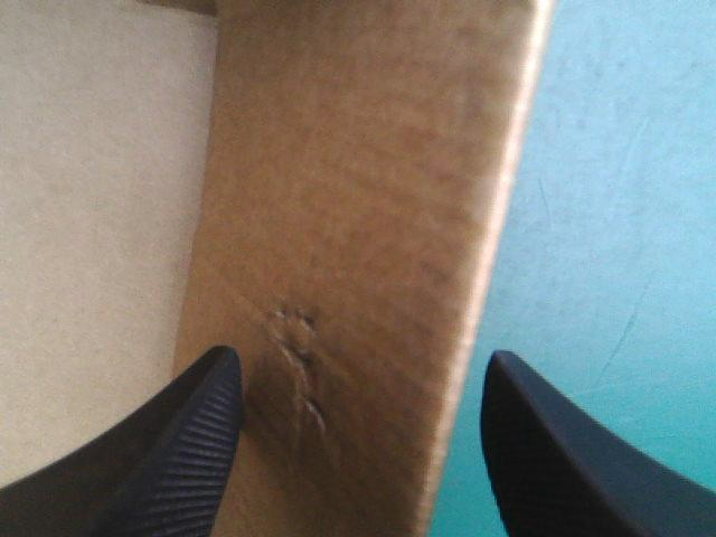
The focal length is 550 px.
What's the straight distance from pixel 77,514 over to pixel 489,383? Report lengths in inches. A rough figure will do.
3 in
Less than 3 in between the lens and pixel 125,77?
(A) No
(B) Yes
(A) No
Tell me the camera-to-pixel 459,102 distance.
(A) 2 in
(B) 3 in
(B) 3 in
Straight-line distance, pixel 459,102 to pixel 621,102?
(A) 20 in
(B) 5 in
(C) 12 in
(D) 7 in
(B) 5 in
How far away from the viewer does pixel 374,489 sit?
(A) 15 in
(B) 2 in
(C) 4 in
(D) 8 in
(C) 4 in
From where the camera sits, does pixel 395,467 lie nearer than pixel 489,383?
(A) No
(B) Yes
(B) Yes
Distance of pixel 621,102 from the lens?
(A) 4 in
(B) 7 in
(B) 7 in
